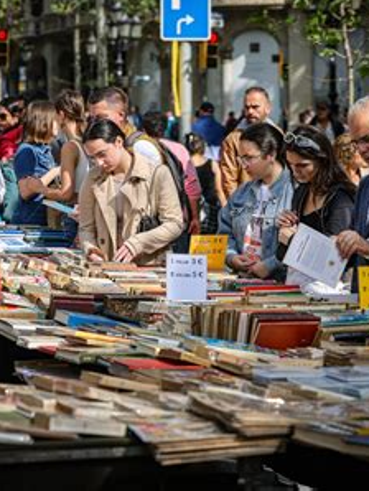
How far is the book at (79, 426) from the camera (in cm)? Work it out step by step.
Edge pixels: (33, 422), (126, 428)
True size ~ 29.0 cm
Apparent size = sqrt((126 - 33)**2 + (428 - 422)**2) = 93 px
Focal length ~ 1880 px
Distance from the camera = focal length * true size / apparent size = 1880 * 29.0 / 93 = 586.2 cm
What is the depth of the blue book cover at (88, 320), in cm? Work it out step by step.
Edge pixels: (54, 316), (120, 325)
True size ~ 30.5 cm
Apparent size = sqrt((120 - 54)**2 + (325 - 316)**2) = 67 px
Distance from the camera = focal length * true size / apparent size = 1880 * 30.5 / 67 = 855.8 cm
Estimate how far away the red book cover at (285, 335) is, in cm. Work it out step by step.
Edge pixels: (254, 335), (317, 335)
True size ~ 25.7 cm
Apparent size = 317 - 254 = 63 px
Distance from the camera = focal length * true size / apparent size = 1880 * 25.7 / 63 = 766.9 cm
